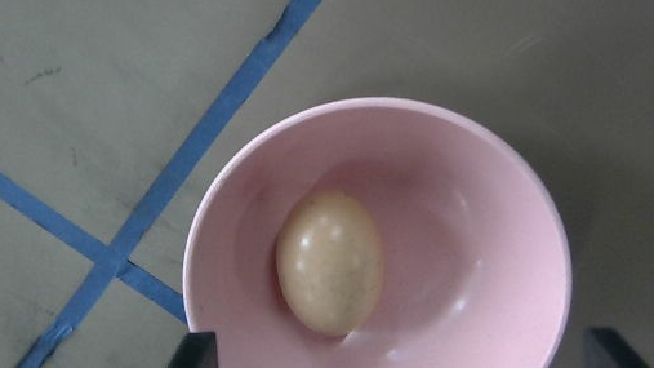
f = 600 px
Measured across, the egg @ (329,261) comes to 4.4 cm.
